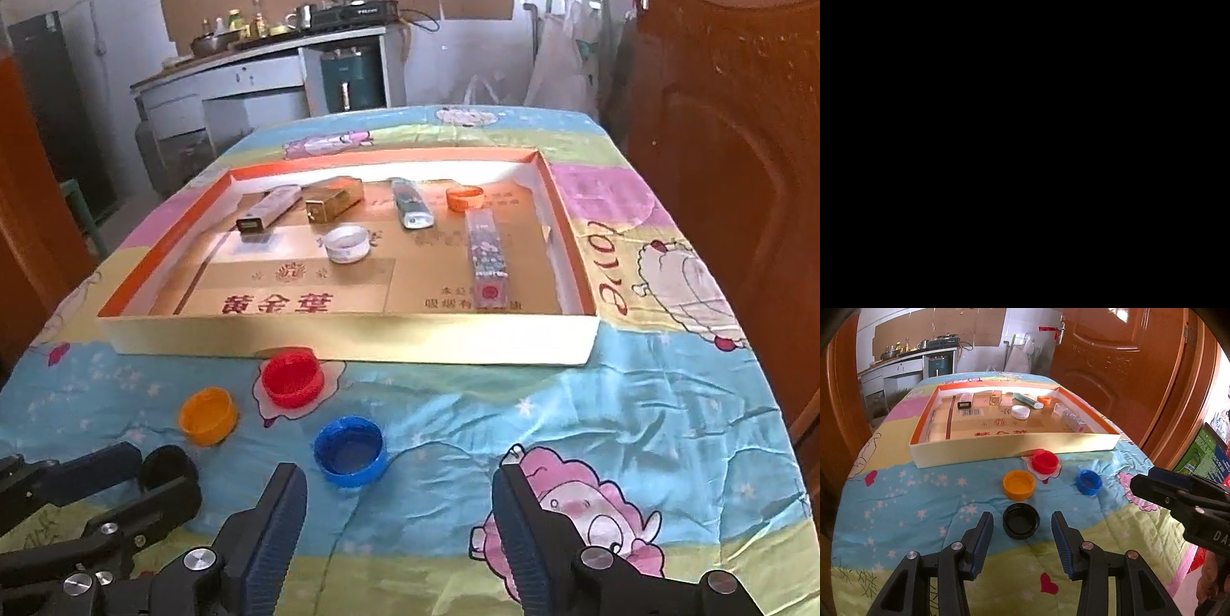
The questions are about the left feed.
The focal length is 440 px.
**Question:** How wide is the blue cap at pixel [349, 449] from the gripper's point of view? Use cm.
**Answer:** 3.0

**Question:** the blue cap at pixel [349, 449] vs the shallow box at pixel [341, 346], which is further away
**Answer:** shallow box

